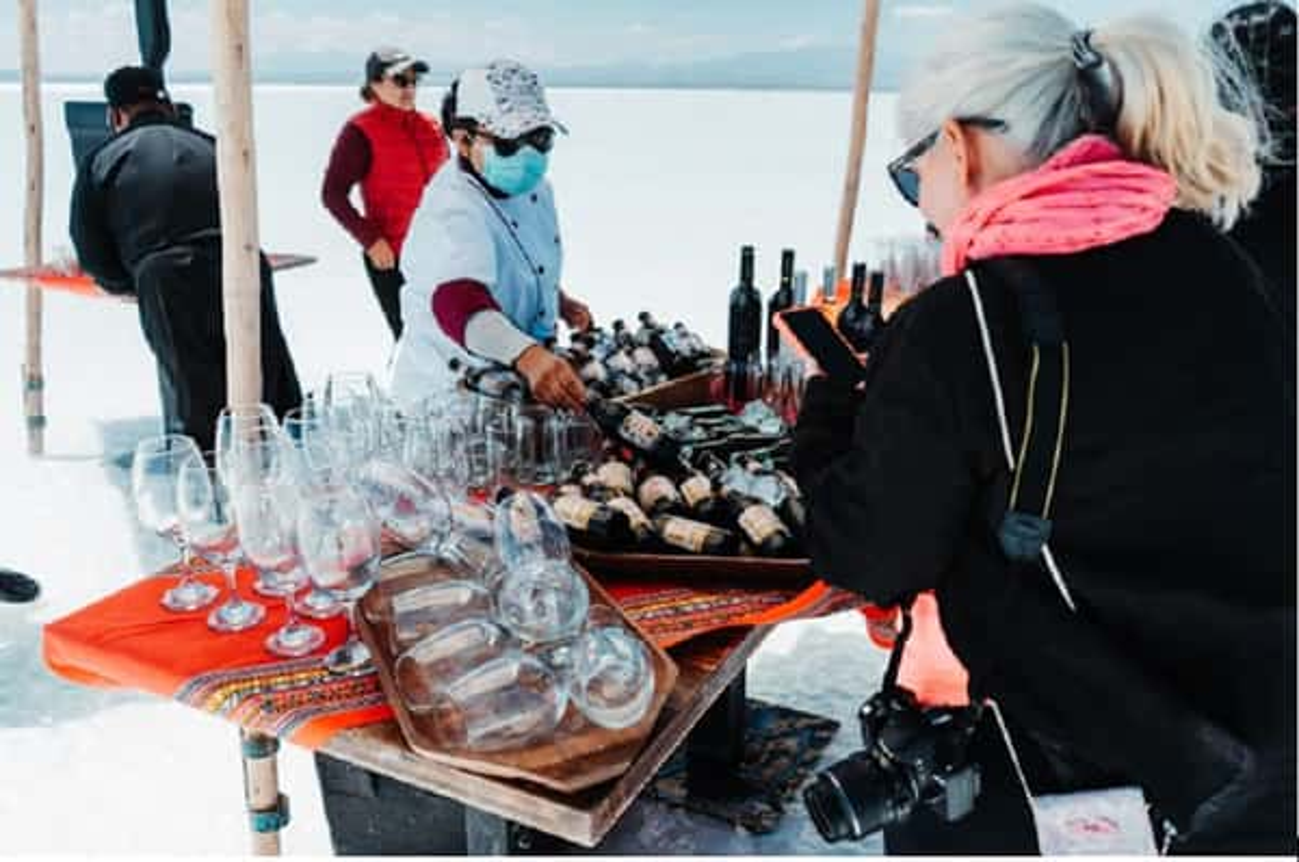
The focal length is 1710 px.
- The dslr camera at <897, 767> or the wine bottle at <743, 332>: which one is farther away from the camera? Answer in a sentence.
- The farther one is the wine bottle.
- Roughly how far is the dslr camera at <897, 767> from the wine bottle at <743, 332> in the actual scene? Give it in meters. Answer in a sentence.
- That's roughly 1.26 m.
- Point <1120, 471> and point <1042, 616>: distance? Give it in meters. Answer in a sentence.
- It's about 0.17 m.
